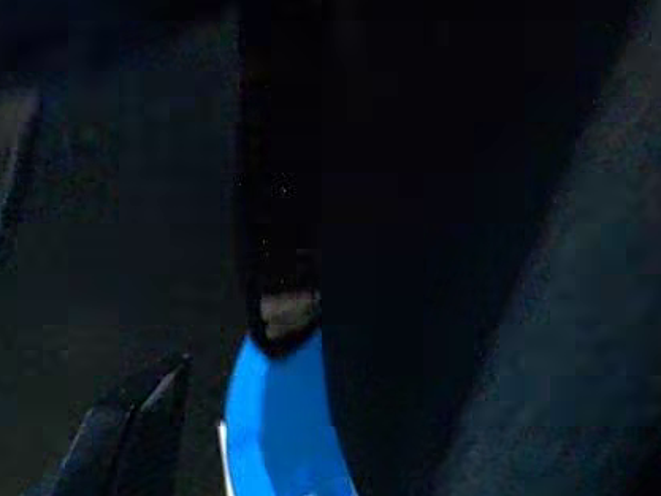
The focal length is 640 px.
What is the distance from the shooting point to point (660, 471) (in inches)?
2.97

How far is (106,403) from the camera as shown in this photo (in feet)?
0.284

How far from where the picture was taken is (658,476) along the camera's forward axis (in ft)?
0.248

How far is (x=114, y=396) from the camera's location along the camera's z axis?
0.289 ft

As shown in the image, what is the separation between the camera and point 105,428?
0.266 feet
